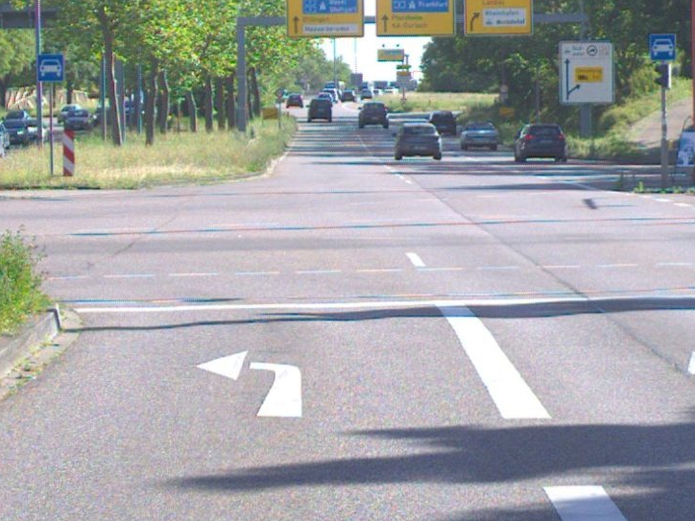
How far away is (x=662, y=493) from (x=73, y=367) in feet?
24.2

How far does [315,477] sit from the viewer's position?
46.7 feet

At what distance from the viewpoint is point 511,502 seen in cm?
1338

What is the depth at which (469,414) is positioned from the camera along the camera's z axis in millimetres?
17179

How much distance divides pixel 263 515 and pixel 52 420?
13.4 feet

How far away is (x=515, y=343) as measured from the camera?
2283 centimetres

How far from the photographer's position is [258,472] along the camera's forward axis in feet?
47.2

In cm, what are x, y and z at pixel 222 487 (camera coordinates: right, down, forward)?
(-52, 94, 1372)

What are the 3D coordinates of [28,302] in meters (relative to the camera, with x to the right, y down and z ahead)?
(-2.04, 0.27, 21.02)

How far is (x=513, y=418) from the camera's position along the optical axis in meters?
17.0

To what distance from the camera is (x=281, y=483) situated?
1393cm

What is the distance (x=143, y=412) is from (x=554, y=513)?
4.85 m

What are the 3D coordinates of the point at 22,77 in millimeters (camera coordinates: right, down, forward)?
(-6595, -3699, 66655)

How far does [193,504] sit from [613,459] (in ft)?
8.59

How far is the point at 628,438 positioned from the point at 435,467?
1.57 metres

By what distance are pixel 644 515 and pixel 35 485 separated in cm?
262

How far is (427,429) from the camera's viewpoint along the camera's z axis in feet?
54.2

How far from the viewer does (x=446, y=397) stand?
60.3 ft
